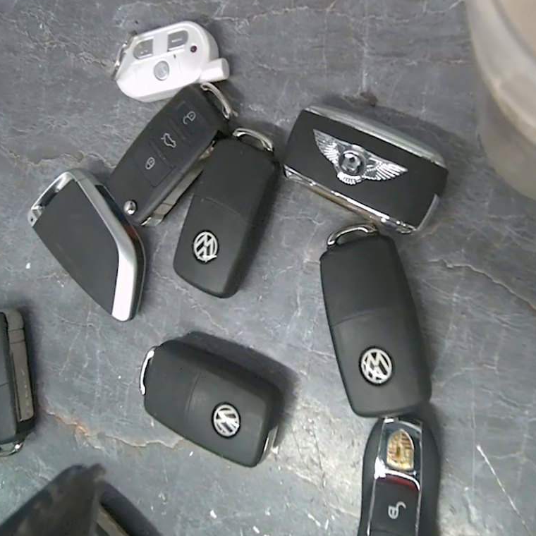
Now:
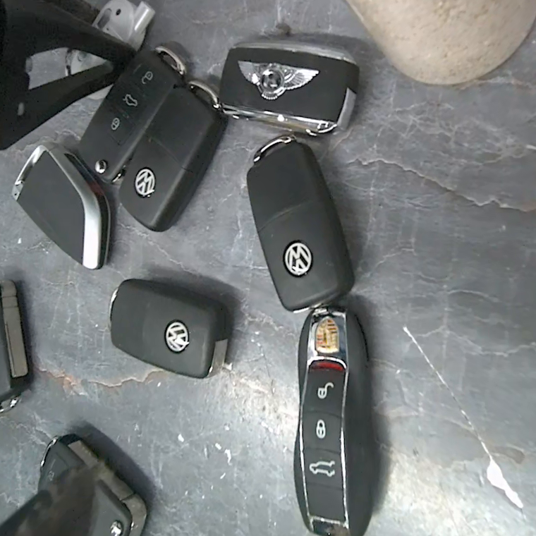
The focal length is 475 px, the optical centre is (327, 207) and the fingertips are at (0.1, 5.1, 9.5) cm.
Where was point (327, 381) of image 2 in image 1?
[398, 499]
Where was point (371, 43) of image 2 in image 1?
[471, 139]
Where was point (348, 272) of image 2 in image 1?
[426, 384]
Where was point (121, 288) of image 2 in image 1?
[160, 351]
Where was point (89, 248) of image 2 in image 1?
[122, 298]
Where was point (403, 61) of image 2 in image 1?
[509, 170]
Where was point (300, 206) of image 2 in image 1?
[383, 311]
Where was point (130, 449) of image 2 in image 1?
[151, 515]
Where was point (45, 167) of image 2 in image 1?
[72, 198]
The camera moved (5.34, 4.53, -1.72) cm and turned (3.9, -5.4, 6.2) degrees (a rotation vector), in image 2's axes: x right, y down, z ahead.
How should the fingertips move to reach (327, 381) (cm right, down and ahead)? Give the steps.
Same point in image 1: (398, 499)
Lens distortion: small
Corrected for the turn = (398, 499) rotated by (-3.9, 5.4, -6.2) degrees = (484, 540)
Parallax in y = 540 − 381 = 159 px
Pixels from centre = 540 − 207 = 333 px
Depth = (focal length × move down − pixels from centre × move ahead) / parallax = (475 × 4.53 − 333 × (-1.72)) / 159 = (2151.75 − (-572.76)) / 159 = 2724.51 / 159 = 17.1 cm
Right of the camera ≈ 0.0 cm
Down from the camera ≈ 5.8 cm
From the fingertips = (right, down, depth) − fingertips = (0.0, 5.8, 17.1) − (0.1, 5.1, 9.5) = (-0.1, 0.7, 7.6) cm
Would closing now pinch that exact spot? no
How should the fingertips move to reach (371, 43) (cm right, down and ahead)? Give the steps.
Same point in image 1: (471, 139)
Lens distortion: small
Corrected for the turn = (471, 139) rotated by (-3.9, 5.4, -6.2) degrees = (513, 152)
Parallax in x = 513 − 371 = 142 px
Pixels from centre = 513 − 327 = 186 px
Depth = (focal length × move right − pixels from centre × move ahead) / parallax = (475 × 5.34 − 186 × (-1.72)) / 142 = (2536.5 − (-319.92)) / 142 = 2856.42 / 142 = 20.1 cm
Right of the camera ≈ 1.9 cm
Down from the camera ≈ -6.5 cm
From the fingertips = (right, down, depth) − fingertips = (1.9, -6.5, 20.1) − (0.1, 5.1, 9.5) = (1.8, -11.6, 10.6) cm
Would closing now pinch that exact spot? no
